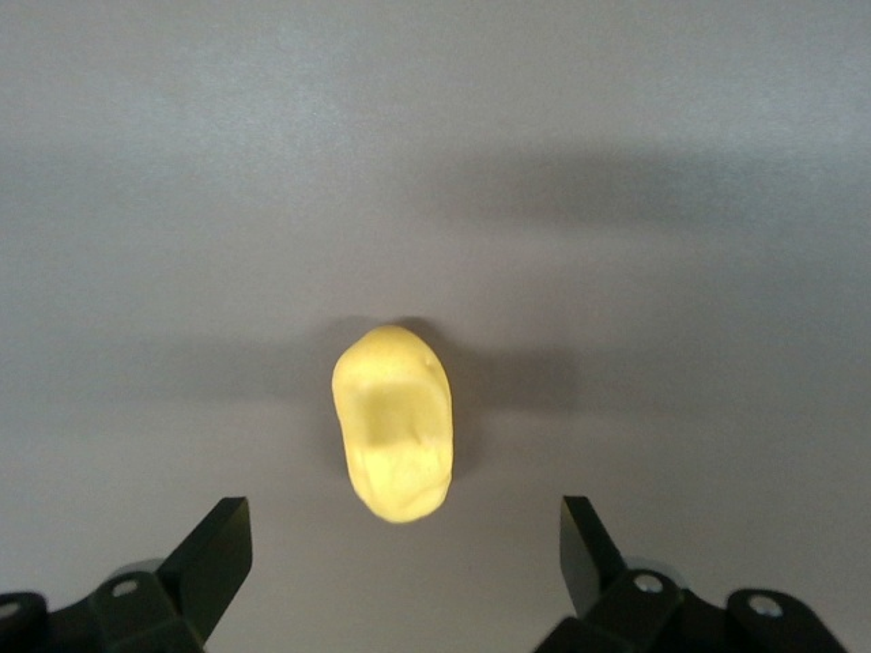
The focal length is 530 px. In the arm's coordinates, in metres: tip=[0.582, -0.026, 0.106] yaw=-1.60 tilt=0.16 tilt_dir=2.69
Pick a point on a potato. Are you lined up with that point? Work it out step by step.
Potato: at (393, 423)
Where the gripper would land: (425, 443)
Offset right in the picture ≈ -0.013 m
Offset up in the picture ≈ 0.009 m
Picture right, in the arm's axes = (cos(yaw), sin(yaw)) = (cos(-1.60), sin(-1.60)) = (-0.029, -1.000)
Picture up, in the arm's axes = (-sin(yaw), cos(yaw)) = (1.000, -0.029)
Move = offset right × picture right + offset up × picture up = -0.013 × (-0.029, -1.000) + 0.009 × (1.000, -0.029) = (0.009, 0.013) m
New position = tip + move = (0.582, -0.026) + (0.009, 0.013) = (0.591, -0.013) m
Length of the move = √(0.009² + 0.013²) = 0.016 m
Lined up (within 0.02 m)? 0.016 < 0.02, so yes
